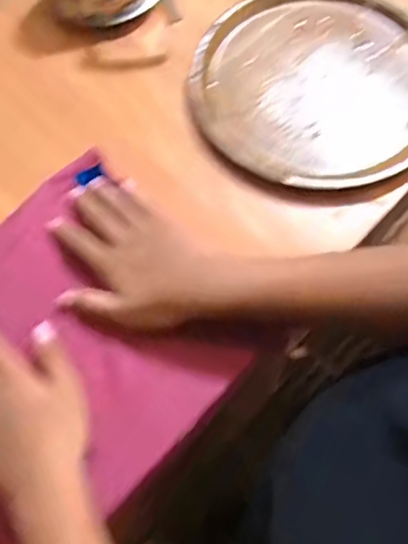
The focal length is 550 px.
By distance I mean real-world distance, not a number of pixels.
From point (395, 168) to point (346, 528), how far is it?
355 mm

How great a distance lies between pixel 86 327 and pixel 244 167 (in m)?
0.228

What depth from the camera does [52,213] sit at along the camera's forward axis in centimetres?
56.8

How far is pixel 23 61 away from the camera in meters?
0.652

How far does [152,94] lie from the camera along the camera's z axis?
0.623m

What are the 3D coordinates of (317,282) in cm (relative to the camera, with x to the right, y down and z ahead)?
(9.8, 0.8, 47.5)

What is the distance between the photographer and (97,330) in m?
0.525

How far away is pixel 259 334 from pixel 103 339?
0.148 meters

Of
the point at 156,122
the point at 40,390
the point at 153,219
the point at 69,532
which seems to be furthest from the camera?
the point at 156,122

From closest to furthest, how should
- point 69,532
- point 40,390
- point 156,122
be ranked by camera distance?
point 69,532, point 40,390, point 156,122

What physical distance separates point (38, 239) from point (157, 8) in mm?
318

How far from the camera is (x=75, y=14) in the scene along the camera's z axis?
65.7 centimetres

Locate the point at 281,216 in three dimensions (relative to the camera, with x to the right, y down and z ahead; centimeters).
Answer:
(8.2, -5.9, 57.2)

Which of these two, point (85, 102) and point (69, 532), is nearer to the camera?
point (69, 532)

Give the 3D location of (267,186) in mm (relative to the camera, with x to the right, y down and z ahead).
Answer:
(68, -91, 573)

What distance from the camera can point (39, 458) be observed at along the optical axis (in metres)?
0.466

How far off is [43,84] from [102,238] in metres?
0.234

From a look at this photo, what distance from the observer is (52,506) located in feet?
1.458

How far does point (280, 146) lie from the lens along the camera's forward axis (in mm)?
580

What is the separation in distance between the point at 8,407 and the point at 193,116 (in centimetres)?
34.4

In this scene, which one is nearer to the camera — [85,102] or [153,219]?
[153,219]

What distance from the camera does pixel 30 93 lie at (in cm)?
64.3
